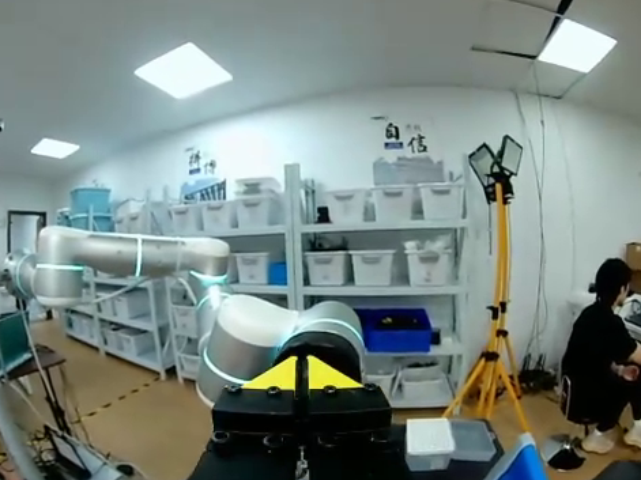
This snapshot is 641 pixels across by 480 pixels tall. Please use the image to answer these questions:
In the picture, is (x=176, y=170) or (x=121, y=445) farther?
(x=176, y=170)

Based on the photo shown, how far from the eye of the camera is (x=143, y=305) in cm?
265.5

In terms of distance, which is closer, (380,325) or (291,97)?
(380,325)

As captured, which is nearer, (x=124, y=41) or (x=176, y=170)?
(x=124, y=41)

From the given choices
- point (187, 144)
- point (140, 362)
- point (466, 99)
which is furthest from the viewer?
point (187, 144)

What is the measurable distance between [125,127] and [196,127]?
2.907 ft

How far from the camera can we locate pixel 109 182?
3.199 metres

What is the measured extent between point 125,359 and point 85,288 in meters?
1.142

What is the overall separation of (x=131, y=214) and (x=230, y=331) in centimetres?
262.4

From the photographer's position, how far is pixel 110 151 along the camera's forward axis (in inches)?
122.90

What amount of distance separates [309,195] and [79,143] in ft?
10.291

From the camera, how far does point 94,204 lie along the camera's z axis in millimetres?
2662

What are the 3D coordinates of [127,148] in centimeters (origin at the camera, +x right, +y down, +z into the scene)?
(-259.4, -128.6, 312.5)

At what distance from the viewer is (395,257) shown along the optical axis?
1.931m

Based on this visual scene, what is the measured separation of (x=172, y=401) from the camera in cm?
184.0

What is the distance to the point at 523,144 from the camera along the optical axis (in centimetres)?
199.8

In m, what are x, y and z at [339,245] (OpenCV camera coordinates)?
(0.150, 0.042, 2.261)

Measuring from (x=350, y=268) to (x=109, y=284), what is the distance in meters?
2.813

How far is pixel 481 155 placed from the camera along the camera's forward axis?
1679mm

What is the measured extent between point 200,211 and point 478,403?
104.05 inches

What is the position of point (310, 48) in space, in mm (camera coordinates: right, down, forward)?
(-48, -1404, 1762)

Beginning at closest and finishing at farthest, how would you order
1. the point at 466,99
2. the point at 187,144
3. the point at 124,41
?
1. the point at 124,41
2. the point at 466,99
3. the point at 187,144

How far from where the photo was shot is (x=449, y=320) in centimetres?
213.8
